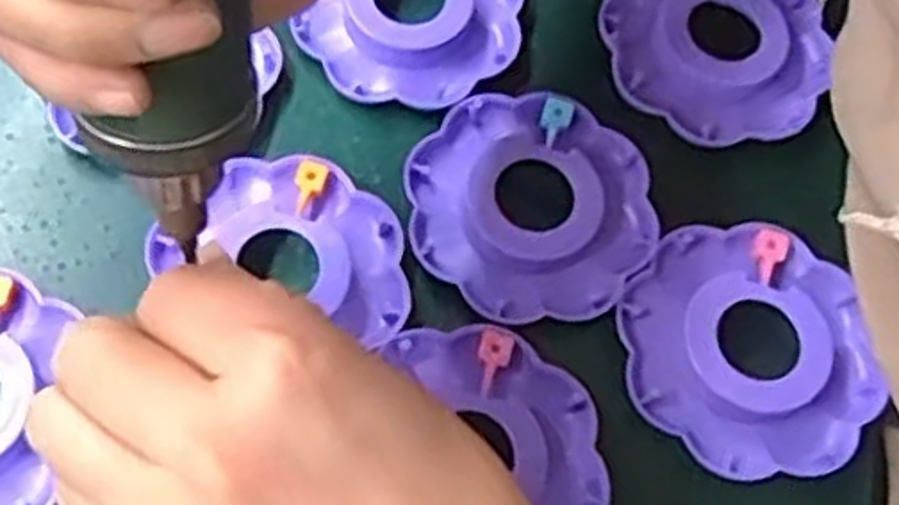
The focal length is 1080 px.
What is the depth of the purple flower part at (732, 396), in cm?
35.6
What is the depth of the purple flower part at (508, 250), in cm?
37.5
